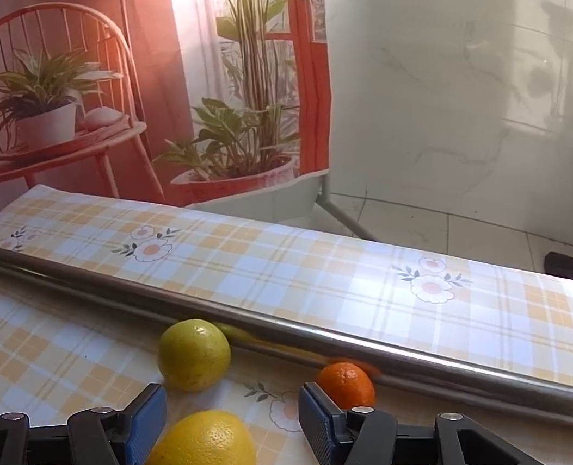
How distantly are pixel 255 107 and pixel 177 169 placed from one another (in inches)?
9.96

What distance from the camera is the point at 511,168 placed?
1.18 metres

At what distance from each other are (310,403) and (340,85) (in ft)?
4.06

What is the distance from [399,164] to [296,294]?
108.4 centimetres

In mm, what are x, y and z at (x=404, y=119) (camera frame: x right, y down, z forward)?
(376, -365, 1229)

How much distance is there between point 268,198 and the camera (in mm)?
1140

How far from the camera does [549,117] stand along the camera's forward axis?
1.04 m

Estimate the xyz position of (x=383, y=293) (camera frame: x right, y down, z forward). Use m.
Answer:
(0.082, 0.049, 0.334)

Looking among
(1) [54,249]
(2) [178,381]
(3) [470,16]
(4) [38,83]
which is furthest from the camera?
(3) [470,16]

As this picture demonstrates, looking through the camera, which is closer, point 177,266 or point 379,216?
point 177,266

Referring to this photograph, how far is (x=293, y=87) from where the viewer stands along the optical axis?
1.01m

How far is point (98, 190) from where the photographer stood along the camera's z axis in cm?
90.9

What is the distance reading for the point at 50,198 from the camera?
0.54 m

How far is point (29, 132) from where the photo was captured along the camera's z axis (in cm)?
76.8

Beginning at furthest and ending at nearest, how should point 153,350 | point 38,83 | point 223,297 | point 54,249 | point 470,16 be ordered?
point 470,16 > point 38,83 > point 54,249 > point 223,297 > point 153,350

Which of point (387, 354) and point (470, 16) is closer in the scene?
point (387, 354)

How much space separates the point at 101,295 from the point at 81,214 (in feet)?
0.69

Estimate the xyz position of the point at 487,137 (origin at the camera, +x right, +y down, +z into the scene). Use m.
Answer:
(0.639, -0.321, 1.162)

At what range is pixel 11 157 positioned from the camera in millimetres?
774

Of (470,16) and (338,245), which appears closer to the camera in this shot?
(338,245)

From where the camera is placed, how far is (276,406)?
0.805 feet

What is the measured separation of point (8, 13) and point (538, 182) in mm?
1525

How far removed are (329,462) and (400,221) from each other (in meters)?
1.29
